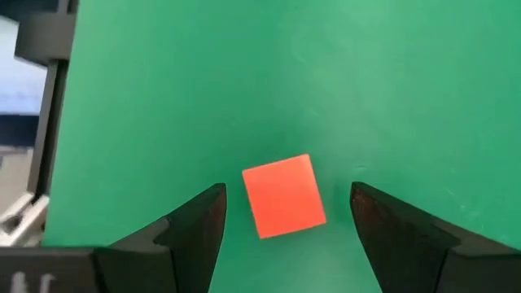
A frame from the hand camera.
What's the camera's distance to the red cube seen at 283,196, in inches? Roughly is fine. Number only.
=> 4
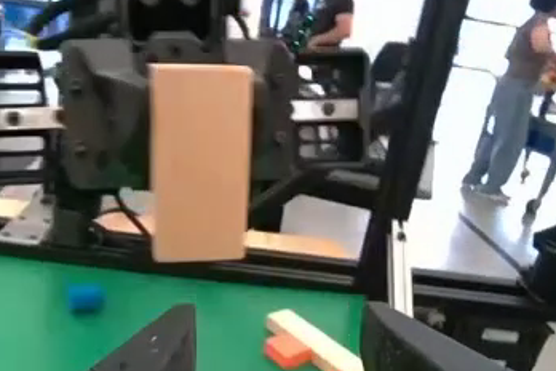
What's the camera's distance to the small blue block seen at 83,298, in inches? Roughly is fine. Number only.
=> 20
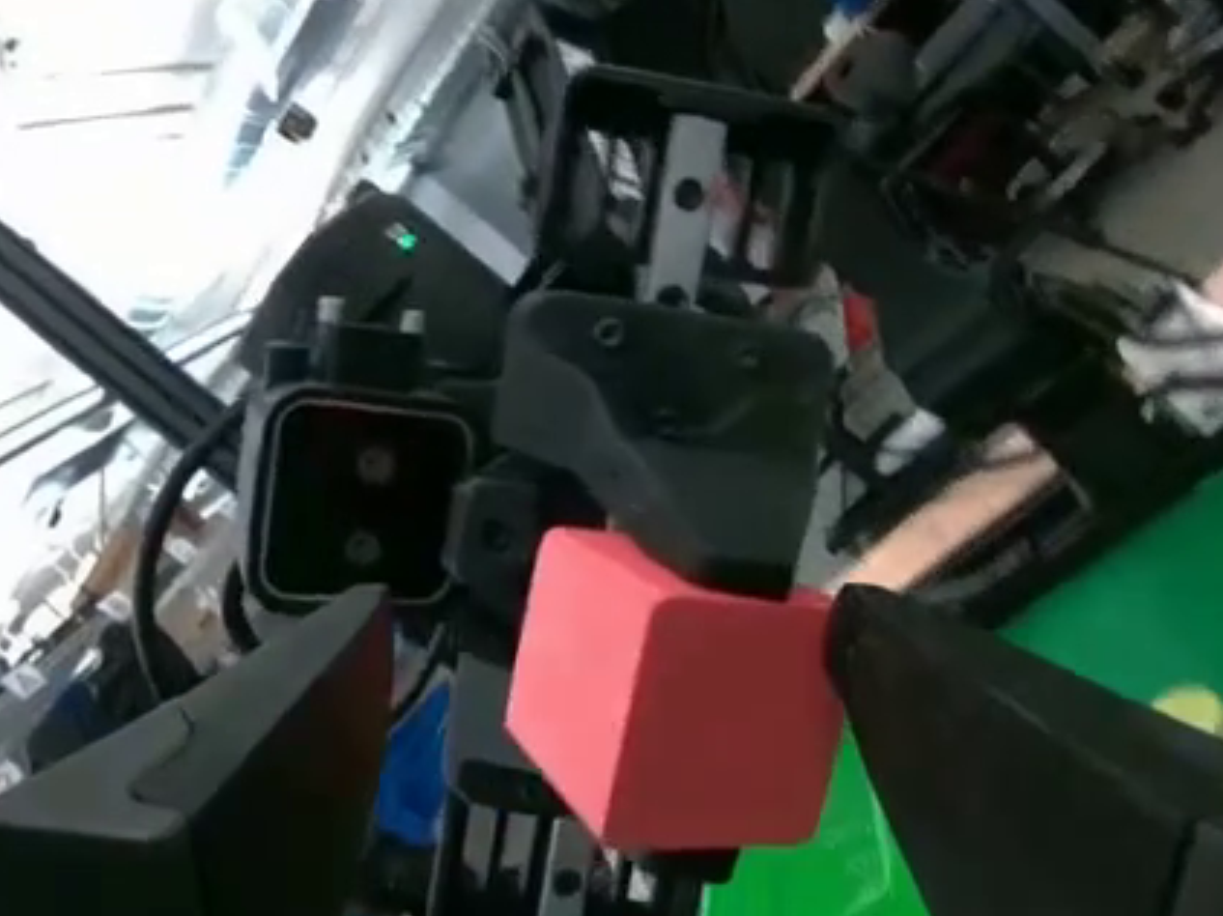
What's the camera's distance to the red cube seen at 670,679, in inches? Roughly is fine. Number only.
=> 4
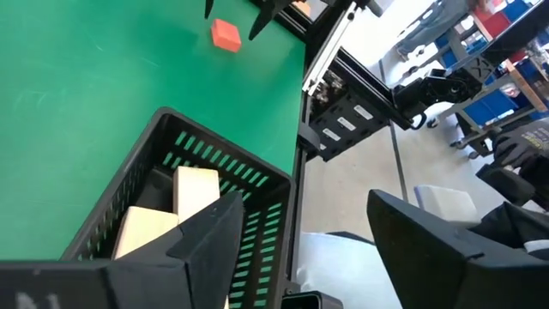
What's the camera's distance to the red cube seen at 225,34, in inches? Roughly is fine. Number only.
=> 13
